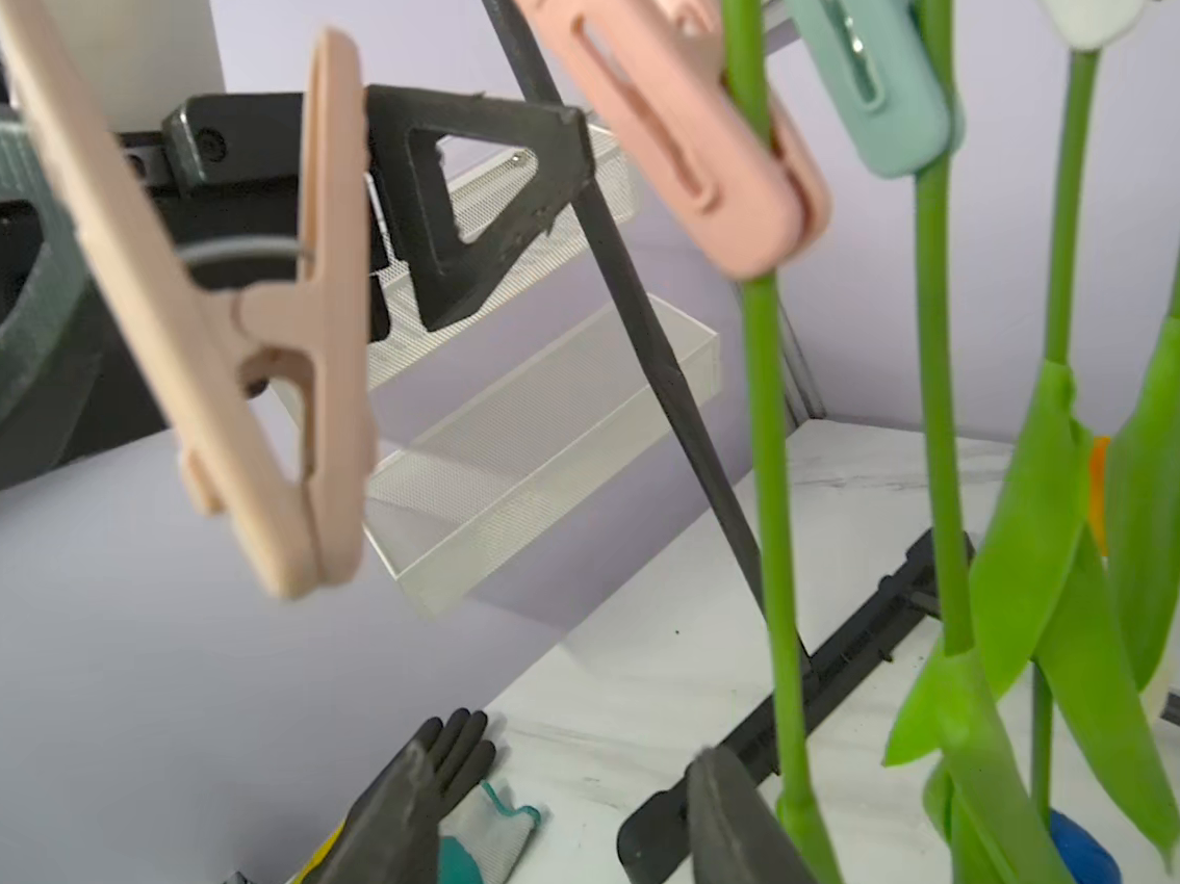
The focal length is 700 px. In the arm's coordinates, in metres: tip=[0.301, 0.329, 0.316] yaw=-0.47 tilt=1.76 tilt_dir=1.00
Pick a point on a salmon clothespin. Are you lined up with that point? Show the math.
Salmon clothespin: pixel (651, 74)
Going straight down, the gripper lands at: (561, 791)
Offset right in the image ≈ 0.049 m
Offset up in the image ≈ 0.011 m
Image right, in the arm's axes = (cos(yaw), sin(yaw)) = (cos(-0.47), sin(-0.47)) = (0.892, -0.453)
Image up, in the arm's axes = (-sin(yaw), cos(yaw)) = (0.453, 0.892)
Move = offset right × image right + offset up × image up = 0.049 × (0.892, -0.453) + 0.011 × (0.453, 0.892) = (0.049, -0.012) m
Goal = tip + move = (0.301, 0.329) + (0.049, -0.012) = (0.350, 0.317) m
Distance to move = √(0.049² + (-0.012)²) = 0.050 m
Lined up (within 0.02 m)? 0.050 ≥ 0.02, so no
